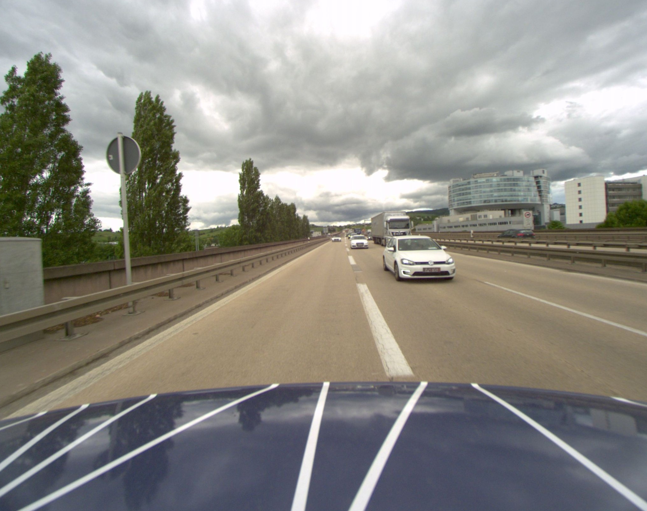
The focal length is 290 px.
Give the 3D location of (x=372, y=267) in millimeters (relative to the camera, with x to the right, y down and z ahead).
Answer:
(2570, 599, 14988)

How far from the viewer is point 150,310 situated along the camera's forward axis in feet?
22.3

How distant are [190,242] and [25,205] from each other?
44.8ft

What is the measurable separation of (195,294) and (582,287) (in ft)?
36.6

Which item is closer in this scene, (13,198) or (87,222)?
(13,198)

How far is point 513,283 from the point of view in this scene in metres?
9.31

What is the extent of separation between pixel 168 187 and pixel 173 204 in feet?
5.01

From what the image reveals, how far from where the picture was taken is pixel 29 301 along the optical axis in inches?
170

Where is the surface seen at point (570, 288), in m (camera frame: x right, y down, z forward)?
(7.11, 0.94, 8.26)

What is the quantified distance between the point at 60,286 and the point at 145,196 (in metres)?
24.7

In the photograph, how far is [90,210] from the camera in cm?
1725

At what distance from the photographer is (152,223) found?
2358 cm

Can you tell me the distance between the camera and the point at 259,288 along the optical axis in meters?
9.48

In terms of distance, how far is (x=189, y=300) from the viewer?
7794 mm

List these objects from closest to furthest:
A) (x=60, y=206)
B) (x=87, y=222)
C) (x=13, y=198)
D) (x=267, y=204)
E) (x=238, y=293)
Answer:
1. (x=238, y=293)
2. (x=13, y=198)
3. (x=60, y=206)
4. (x=87, y=222)
5. (x=267, y=204)

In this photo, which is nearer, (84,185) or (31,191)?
(31,191)

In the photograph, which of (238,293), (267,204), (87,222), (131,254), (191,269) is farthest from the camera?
(267,204)

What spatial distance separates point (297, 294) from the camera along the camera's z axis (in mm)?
8438

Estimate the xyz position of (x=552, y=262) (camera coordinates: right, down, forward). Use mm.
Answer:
(10405, 323, 12966)

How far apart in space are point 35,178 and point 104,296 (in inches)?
511

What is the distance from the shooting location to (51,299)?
5248mm

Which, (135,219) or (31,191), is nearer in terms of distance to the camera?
(31,191)

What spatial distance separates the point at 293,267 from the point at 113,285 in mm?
9220
